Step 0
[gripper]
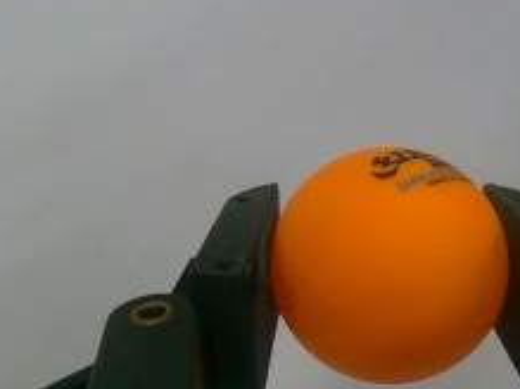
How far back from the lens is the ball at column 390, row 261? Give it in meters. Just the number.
0.076
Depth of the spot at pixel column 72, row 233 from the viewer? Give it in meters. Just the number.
0.210
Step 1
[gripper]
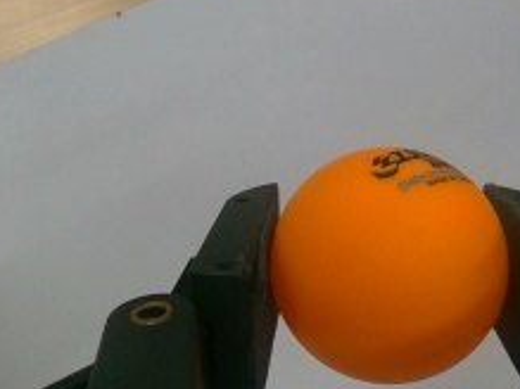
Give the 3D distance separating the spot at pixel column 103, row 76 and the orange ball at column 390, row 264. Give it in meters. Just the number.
0.275
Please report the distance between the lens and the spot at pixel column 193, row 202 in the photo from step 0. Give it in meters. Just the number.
0.221
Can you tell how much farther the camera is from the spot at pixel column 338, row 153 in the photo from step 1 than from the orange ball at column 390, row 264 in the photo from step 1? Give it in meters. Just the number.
0.221
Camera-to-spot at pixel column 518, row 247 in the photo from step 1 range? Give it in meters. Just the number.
0.082
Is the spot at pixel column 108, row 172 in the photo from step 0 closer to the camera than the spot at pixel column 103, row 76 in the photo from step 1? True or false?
True.
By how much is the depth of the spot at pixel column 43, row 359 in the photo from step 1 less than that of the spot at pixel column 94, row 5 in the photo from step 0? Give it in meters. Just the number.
0.039
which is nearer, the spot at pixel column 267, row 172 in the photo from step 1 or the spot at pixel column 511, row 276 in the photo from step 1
spot at pixel column 511, row 276 in the photo from step 1
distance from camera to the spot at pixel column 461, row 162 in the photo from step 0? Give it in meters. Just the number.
0.244
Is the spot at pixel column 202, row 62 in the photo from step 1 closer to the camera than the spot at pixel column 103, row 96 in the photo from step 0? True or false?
False.
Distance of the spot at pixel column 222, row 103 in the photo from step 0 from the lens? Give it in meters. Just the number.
0.248
